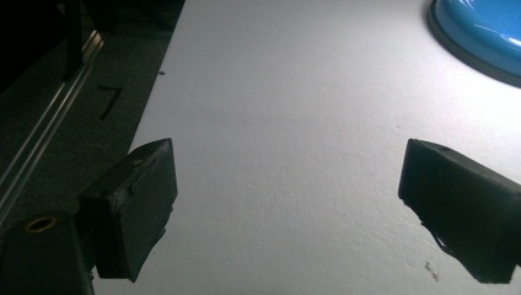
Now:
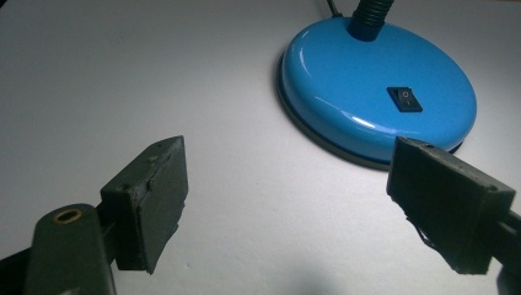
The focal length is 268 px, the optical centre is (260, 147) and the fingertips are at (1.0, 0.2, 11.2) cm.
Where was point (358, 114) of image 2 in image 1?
[514, 35]
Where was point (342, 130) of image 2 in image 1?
[506, 54]
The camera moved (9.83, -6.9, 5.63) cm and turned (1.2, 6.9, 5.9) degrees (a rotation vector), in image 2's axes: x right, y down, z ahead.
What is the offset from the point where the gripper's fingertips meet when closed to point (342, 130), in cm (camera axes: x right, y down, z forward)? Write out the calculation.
In image 1: (506, 54)
Lens distortion: small
Without the rotation = (506, 54) rotated by (-1.2, -6.9, -5.9) degrees = (442, 48)
Shift in x = 442 - 342 = 100 px
Pixels from centre = 442 - 260 = 182 px
Depth = (focal length * move right - pixels from centre * move ahead) / shift = (268 * 9.83 - 182 * 5.63) / 100 = (2634.44 - 1024.66) / 100 = 1609.78 / 100 = 16.1 cm
Right of the camera = (x - centre x) * depth / focal length = (342 - 260) * 16.1 / 268 = 4.9 cm
Down from the camera = (y - centre y) * depth / focal length = (130 - 147) * 16.1 / 268 = -1.0 cm
Offset = (right, down, depth) - fingertips = (4.9, -1.0, 16.1) - (1.0, 0.2, 11.2) = (3.9, -1.2, 4.9) cm
Between the fingers? no
